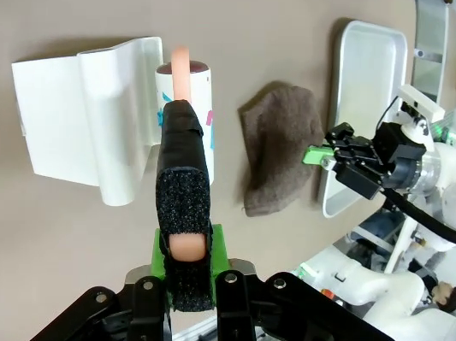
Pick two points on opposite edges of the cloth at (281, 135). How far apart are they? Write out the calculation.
True span ≈ 17.3 cm
Opposite edges: (278, 81), (285, 207)
Span in the image = sqrt((285 - 278)^2 + (207 - 81)^2) = 126 px
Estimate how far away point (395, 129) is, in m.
0.323
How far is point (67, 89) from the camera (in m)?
0.205
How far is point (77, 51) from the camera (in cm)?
24.5
